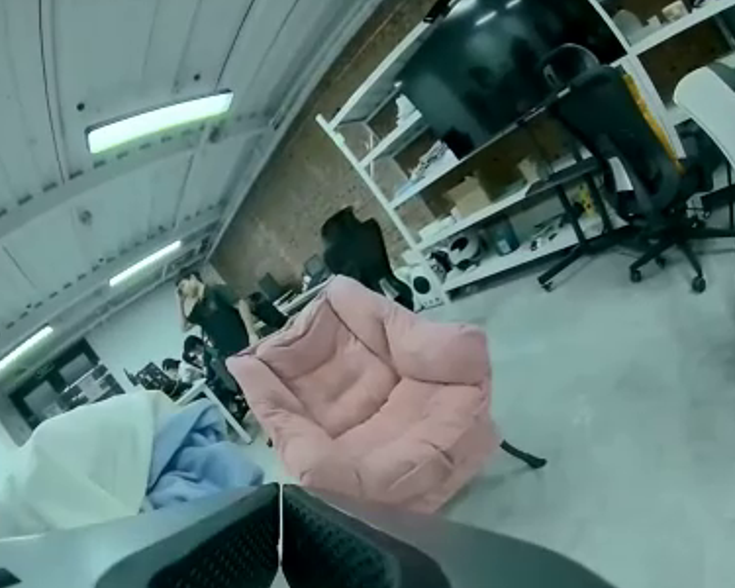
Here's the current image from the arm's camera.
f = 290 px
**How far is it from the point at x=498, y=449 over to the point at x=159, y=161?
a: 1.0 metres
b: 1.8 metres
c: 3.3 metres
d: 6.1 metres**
c

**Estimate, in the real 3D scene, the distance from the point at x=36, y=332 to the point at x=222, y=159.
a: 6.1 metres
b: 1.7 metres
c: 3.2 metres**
c

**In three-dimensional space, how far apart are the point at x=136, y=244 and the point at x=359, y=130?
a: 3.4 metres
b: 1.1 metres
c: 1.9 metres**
a

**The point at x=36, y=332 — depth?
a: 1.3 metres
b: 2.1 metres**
b

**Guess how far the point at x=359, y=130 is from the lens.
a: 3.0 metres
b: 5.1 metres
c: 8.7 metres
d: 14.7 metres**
a

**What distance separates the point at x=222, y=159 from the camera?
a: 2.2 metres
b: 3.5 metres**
b

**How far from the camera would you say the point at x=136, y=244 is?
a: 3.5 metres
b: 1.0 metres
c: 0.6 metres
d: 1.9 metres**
a

